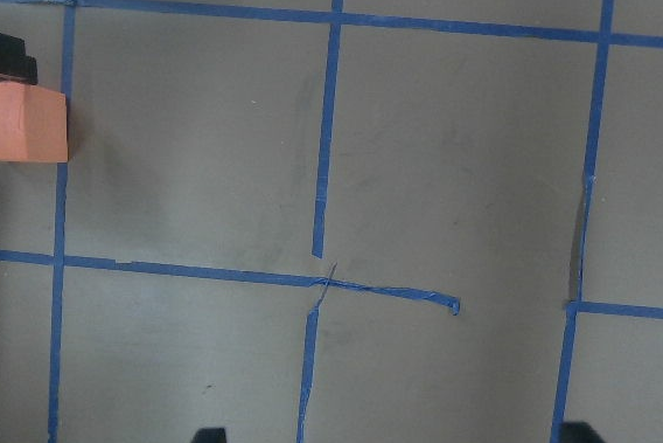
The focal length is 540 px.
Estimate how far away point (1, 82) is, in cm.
43.7
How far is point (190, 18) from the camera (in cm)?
48.3
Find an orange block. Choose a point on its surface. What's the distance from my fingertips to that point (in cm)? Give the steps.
Where the fingertips would meet: pixel (389, 438), depth ≈ 16.0 cm
Orange block: pixel (18, 118), depth ≈ 43.8 cm
Ahead = object depth - fingertip depth = 43.8 - 16.0 = 27.8 cm
Right of the fingertips ≈ -28.0 cm
Down from the fingertips ≈ -15.8 cm
Straight-line distance = sqrt(ahead^2 + right^2 + down^2) = sqrt(27.8^2 + (-28.0)^2 + (-15.8)^2) = 42.5 cm
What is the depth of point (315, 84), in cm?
48.3
